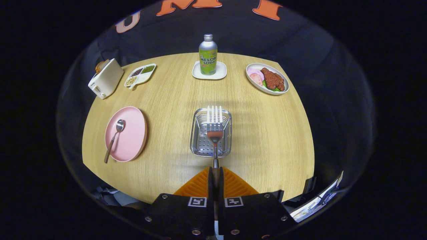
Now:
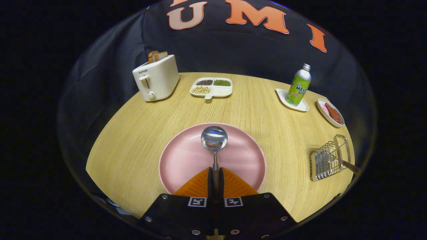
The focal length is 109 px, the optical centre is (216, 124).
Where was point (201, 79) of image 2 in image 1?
[136, 70]
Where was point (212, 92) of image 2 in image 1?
[137, 81]
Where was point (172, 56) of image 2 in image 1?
[113, 60]
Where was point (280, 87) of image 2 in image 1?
hidden
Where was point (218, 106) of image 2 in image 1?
[138, 91]
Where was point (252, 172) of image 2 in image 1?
[142, 138]
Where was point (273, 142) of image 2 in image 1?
[164, 114]
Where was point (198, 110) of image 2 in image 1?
[127, 97]
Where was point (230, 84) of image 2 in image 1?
[153, 68]
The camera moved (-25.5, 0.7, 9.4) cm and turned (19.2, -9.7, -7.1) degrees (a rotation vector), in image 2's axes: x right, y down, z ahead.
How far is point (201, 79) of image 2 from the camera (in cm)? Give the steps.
In image 1: (136, 70)
Lens distortion: too large to triangulate
Depth ≈ 47.7 cm
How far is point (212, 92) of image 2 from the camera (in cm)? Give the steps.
In image 1: (137, 81)
Lens distortion: too large to triangulate
Depth ≈ 38.9 cm
